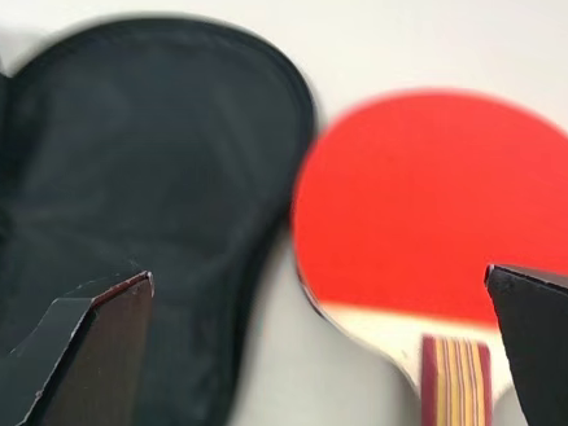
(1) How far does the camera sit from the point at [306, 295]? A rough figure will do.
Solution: That's 21 centimeters.
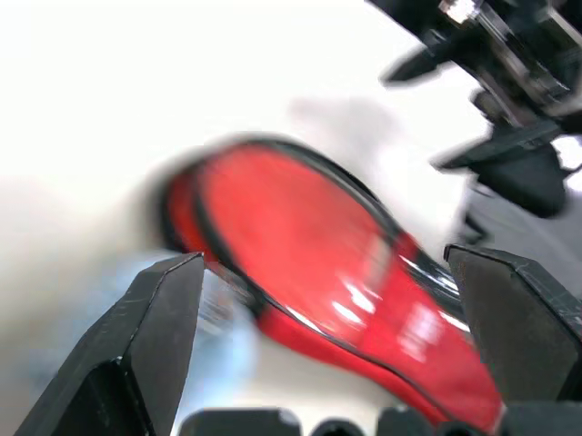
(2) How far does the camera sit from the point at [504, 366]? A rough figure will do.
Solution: That's 8 centimeters.
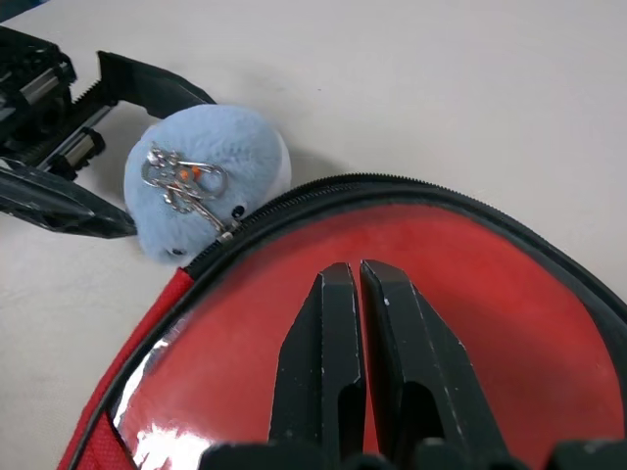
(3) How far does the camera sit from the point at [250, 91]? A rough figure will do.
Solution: That's 27 centimeters.
